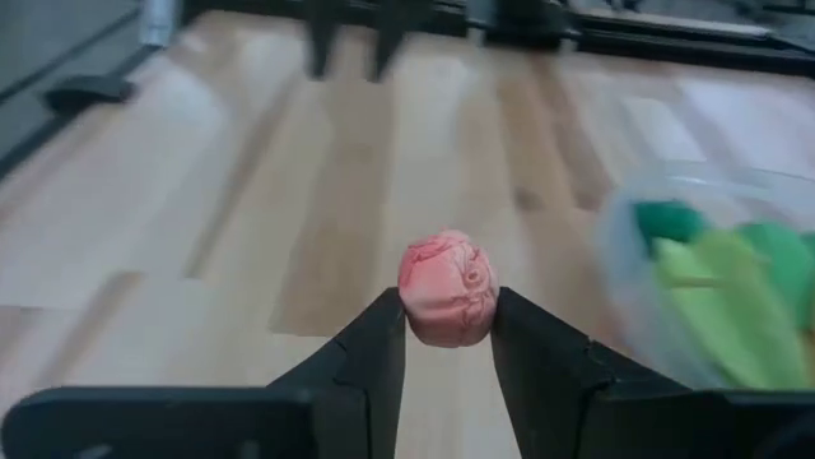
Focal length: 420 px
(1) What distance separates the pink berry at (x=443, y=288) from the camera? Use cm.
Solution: 9.3 cm.
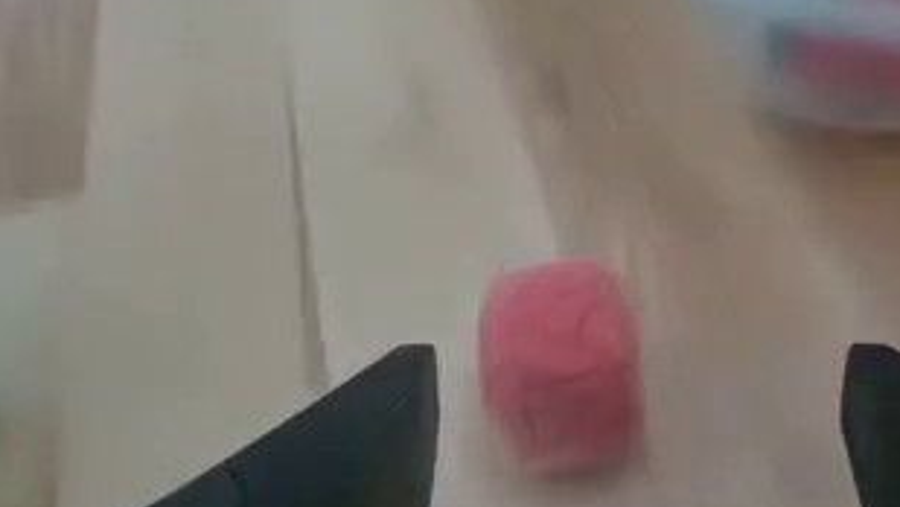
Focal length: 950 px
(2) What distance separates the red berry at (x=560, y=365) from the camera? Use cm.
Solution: 12.6 cm.
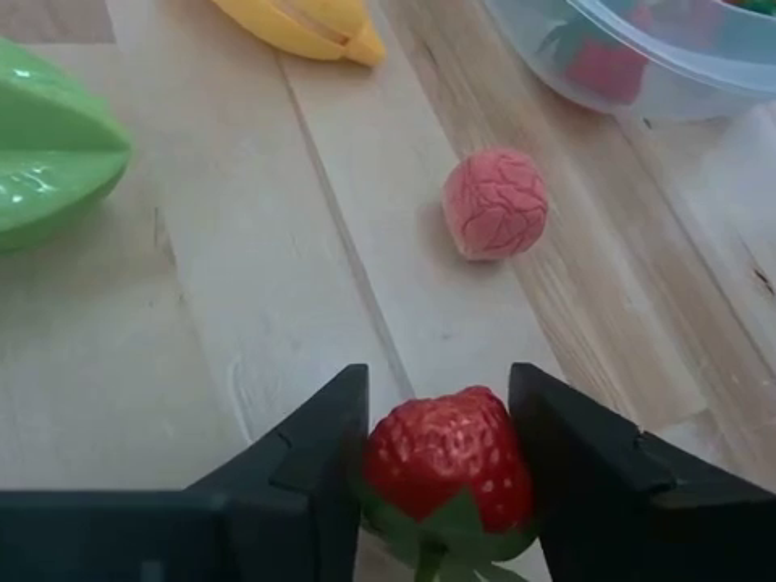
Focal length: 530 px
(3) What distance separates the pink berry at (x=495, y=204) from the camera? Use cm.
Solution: 13.0 cm.
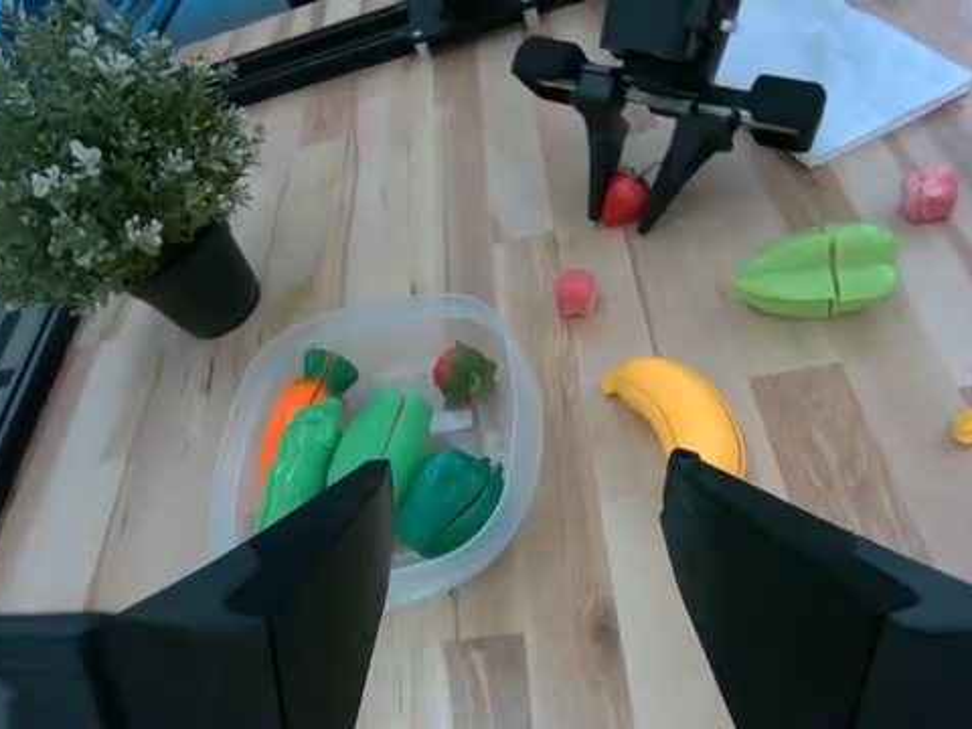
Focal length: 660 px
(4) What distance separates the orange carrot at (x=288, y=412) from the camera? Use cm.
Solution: 36.4 cm.
